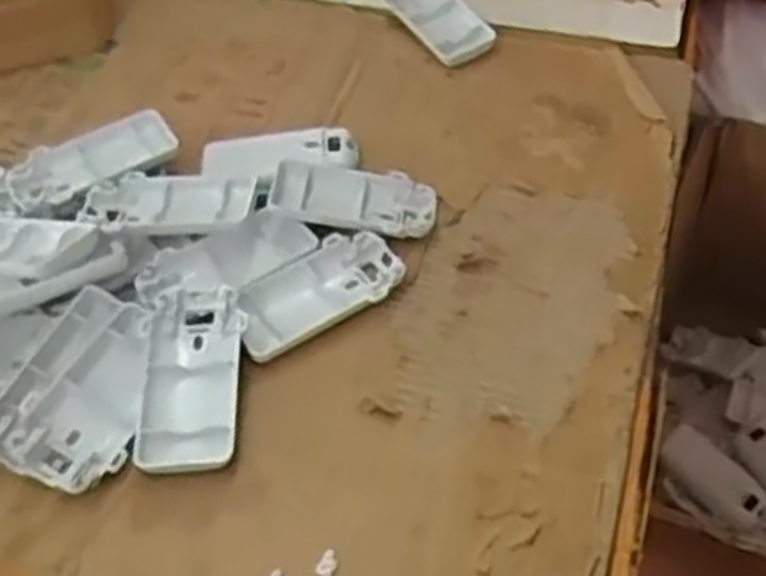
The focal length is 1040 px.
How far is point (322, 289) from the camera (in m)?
0.565
